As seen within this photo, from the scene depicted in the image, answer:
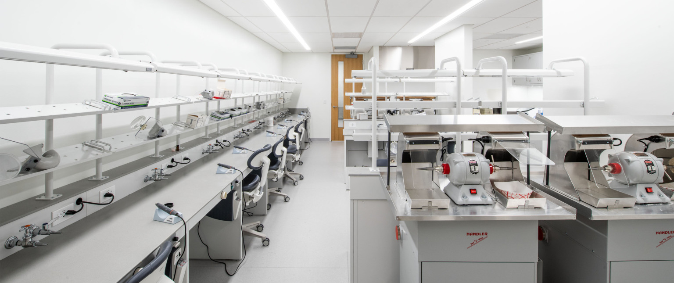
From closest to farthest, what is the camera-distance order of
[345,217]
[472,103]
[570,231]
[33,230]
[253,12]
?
1. [33,230]
2. [570,231]
3. [472,103]
4. [345,217]
5. [253,12]

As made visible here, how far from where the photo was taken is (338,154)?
6.60 m

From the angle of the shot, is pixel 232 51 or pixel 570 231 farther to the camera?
pixel 232 51

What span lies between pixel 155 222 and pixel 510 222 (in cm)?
166

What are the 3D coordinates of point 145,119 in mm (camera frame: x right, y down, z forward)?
(-1370, -157, 2246)

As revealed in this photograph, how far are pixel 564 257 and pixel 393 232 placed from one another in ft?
2.95

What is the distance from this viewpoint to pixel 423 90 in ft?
22.3

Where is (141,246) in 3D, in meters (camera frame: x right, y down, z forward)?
(-0.81, 0.43, 1.30)

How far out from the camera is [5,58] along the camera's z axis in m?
0.99

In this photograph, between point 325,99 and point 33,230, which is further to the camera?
point 325,99

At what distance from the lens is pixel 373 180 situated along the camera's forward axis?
187 cm

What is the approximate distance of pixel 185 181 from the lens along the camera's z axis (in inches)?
88.1

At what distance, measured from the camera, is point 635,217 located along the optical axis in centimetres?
132

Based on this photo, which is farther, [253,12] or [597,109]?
[253,12]

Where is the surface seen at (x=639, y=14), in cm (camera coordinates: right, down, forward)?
(190, -80, 198)

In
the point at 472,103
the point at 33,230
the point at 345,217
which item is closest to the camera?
the point at 33,230

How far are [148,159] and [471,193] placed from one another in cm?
225

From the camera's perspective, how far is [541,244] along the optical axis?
1.88 metres

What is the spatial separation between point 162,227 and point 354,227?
3.42 feet

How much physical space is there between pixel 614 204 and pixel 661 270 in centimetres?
38

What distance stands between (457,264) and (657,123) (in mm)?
1155

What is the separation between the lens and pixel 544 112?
3053mm

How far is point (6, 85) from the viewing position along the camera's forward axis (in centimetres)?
143
